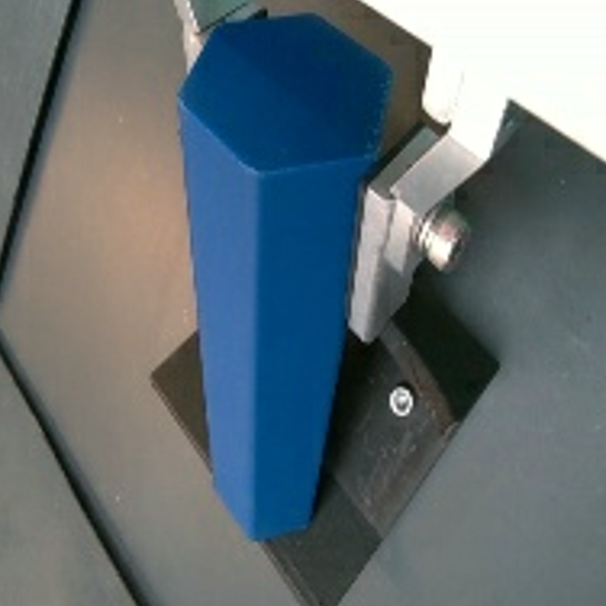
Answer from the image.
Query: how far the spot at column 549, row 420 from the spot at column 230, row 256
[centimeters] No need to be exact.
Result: My estimate is 14 centimeters.
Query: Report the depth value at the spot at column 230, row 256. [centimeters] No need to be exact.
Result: I'd say 13 centimeters.
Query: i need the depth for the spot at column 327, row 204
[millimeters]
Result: Roughly 115 millimeters.
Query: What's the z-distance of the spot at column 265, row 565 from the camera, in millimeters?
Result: 264 millimeters, roughly.
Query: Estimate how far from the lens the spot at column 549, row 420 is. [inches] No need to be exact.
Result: Its depth is about 8 inches.
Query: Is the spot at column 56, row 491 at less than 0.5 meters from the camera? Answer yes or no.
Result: yes
